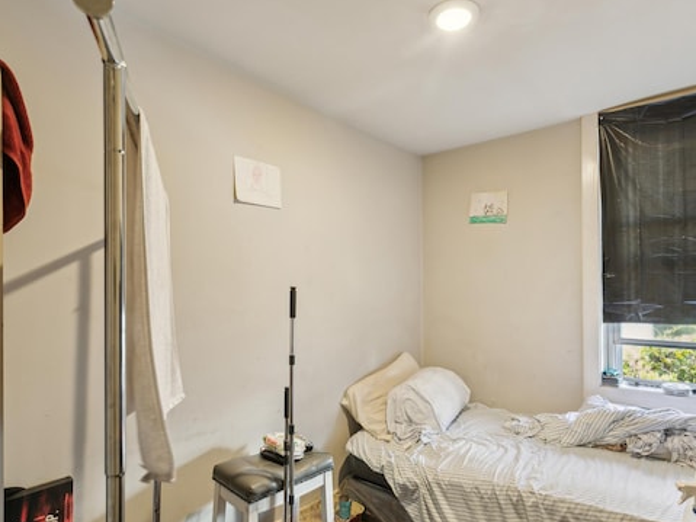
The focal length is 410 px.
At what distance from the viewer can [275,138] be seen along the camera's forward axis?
85.8 inches

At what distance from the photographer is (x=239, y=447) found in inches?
76.0

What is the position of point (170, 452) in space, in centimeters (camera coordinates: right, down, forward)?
(-42, 46, 98)

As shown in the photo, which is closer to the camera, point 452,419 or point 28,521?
point 28,521

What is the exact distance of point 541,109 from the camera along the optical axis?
238cm

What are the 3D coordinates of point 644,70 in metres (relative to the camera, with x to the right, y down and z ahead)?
(1.44, -0.92, 1.93)

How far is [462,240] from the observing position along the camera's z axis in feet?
9.79

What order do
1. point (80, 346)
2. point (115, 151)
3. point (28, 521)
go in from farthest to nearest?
point (80, 346) > point (28, 521) > point (115, 151)

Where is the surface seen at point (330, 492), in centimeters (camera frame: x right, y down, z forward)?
(-7, 105, 181)

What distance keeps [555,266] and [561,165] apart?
66 centimetres

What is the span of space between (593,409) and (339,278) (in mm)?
1577

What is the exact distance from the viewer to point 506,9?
1.52 metres

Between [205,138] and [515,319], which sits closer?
[205,138]

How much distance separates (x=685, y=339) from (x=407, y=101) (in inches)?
81.7

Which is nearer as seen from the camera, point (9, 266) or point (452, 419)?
point (9, 266)

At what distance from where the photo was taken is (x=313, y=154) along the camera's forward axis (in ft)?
7.82

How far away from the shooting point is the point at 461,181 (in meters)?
3.02

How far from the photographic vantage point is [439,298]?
3.11 metres

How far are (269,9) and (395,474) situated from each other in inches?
83.3

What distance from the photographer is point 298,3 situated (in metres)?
1.55

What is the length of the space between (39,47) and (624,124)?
9.17 feet

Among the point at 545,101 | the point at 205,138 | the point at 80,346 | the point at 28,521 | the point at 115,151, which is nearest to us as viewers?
the point at 115,151

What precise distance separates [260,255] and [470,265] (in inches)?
62.6
